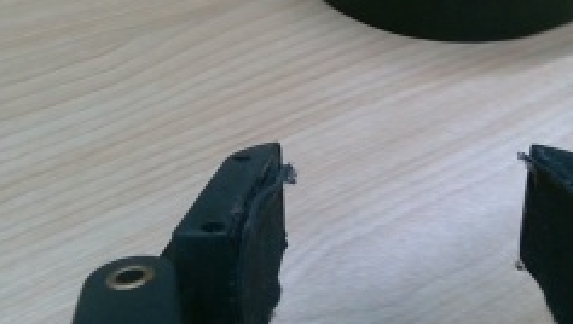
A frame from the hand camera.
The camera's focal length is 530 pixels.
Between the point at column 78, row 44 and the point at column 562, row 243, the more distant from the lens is the point at column 78, row 44.
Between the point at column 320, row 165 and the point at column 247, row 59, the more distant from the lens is the point at column 247, row 59.
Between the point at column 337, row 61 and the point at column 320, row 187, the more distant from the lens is the point at column 337, row 61.
